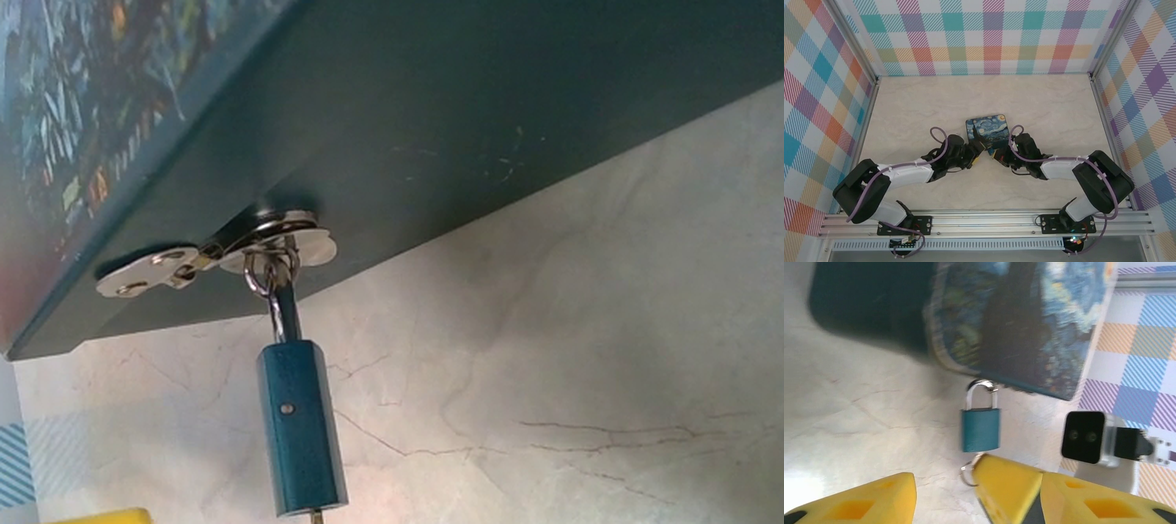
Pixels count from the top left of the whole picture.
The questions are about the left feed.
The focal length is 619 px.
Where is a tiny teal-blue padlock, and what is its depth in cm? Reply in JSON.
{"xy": [300, 430], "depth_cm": 8.7}
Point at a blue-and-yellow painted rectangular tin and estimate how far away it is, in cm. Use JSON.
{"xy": [484, 91], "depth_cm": 6.1}
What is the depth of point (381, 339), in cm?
14.8
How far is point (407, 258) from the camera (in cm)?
13.7
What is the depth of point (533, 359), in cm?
11.4
